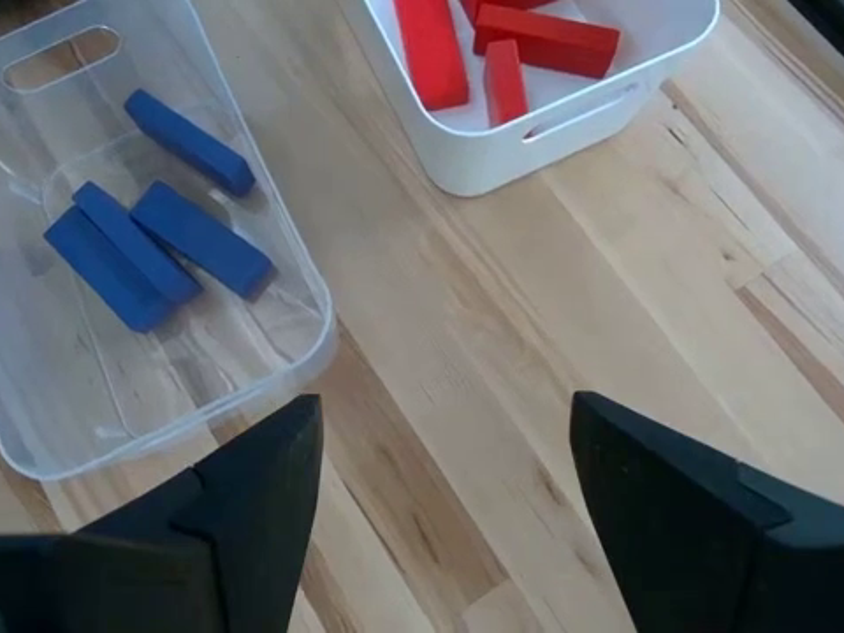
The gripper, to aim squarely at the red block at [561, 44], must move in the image up.
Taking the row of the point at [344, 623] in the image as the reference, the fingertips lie above it.
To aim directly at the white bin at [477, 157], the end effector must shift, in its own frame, up.
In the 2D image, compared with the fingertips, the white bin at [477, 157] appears higher.
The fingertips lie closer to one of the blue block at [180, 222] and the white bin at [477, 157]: the white bin.
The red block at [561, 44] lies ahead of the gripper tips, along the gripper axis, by 239 mm.
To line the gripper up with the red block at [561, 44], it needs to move 75 mm to the right.
